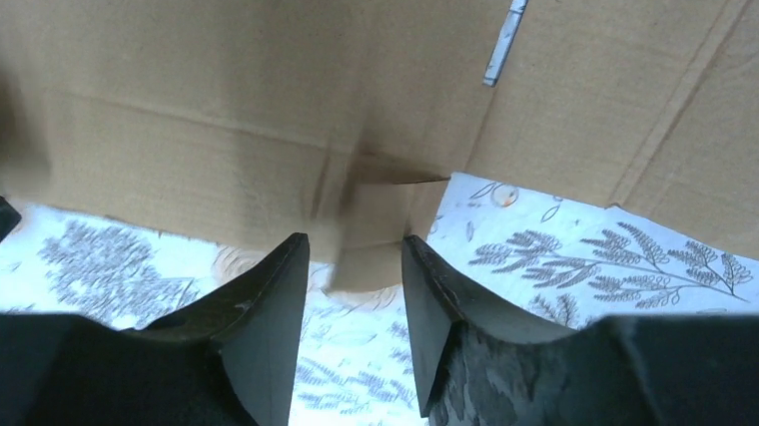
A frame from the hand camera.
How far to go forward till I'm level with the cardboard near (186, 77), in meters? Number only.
0.03
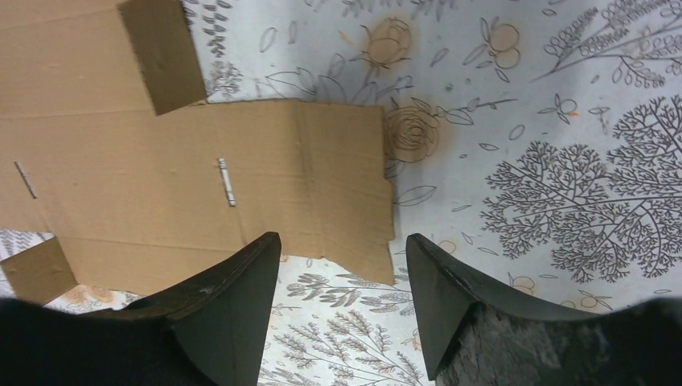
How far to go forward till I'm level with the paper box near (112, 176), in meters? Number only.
0.07
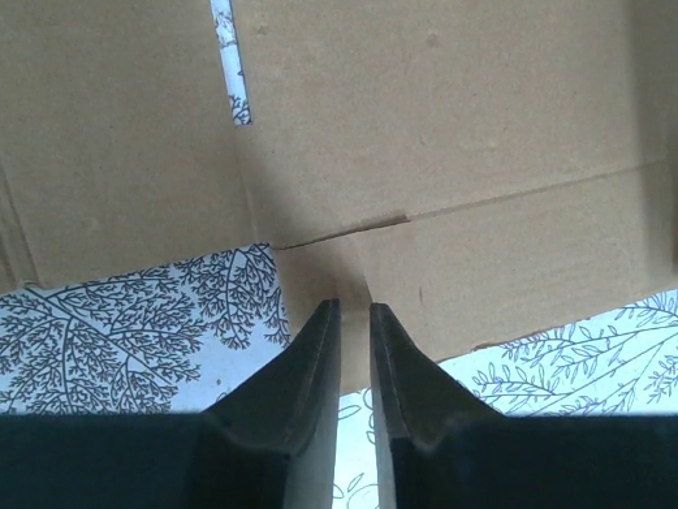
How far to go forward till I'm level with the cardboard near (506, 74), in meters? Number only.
0.05
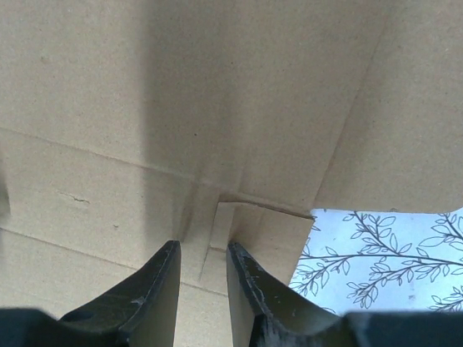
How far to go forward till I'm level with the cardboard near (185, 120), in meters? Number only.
0.03
